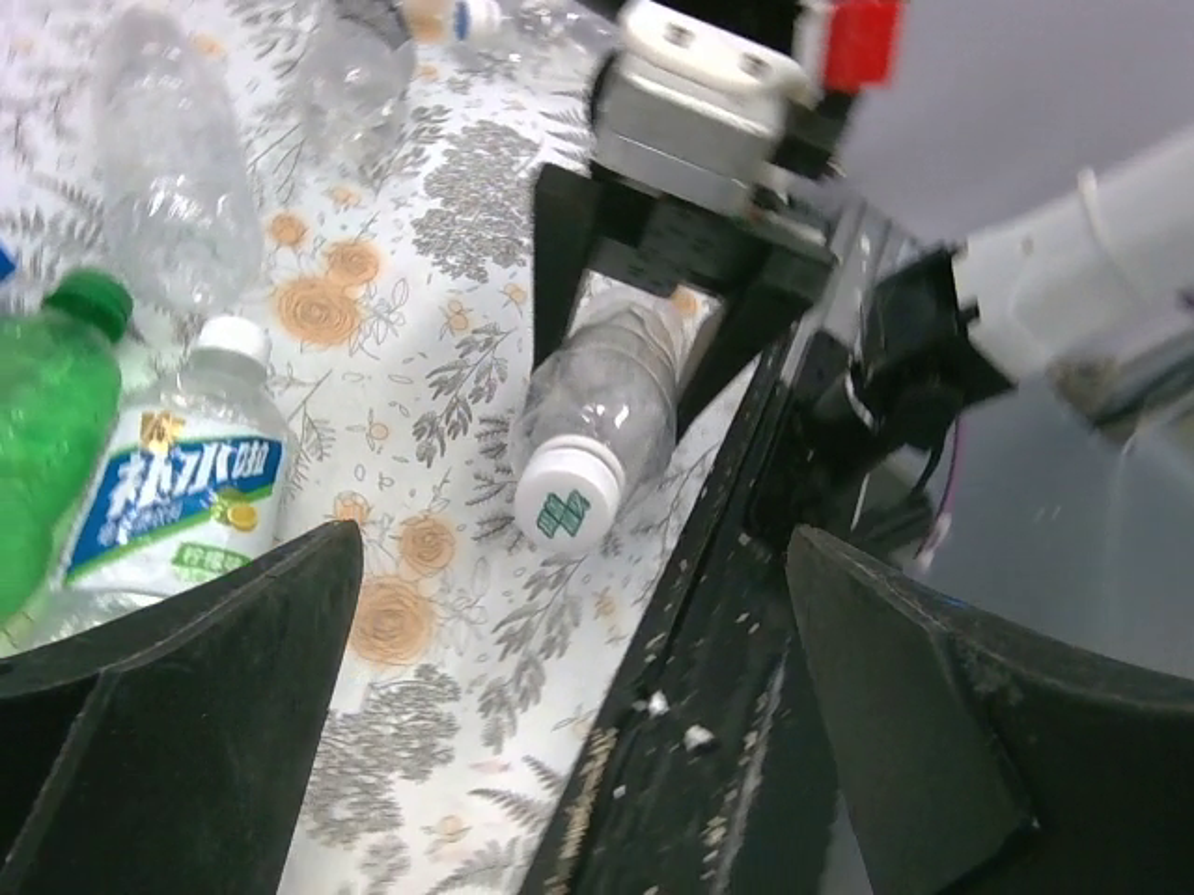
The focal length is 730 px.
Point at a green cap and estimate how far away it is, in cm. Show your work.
Pixel: (88, 293)
Opposite edges: (82, 320), (106, 273)
Size in the image = sqrt((106 - 82)**2 + (320 - 273)**2) = 53 px
True size ~ 2.4 cm
Depth = focal length * true size / size in the image = 730 * 2.4 / 53 = 33.1 cm
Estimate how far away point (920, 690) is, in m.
0.093
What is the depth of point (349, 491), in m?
0.353
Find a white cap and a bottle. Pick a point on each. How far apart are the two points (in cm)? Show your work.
White cap: pixel (573, 480), depth ~ 20.4 cm
Bottle: pixel (180, 215), depth ~ 30.1 cm
Gap in the image plane ~ 19.6 cm
Depth gap = 30.1 - 20.4 = 9.7 cm
Total distance = sqrt(gap in the image plane**2 + depth gap**2) = sqrt(19.6**2 + 9.7**2) = 21.9 cm
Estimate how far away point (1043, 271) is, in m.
0.339
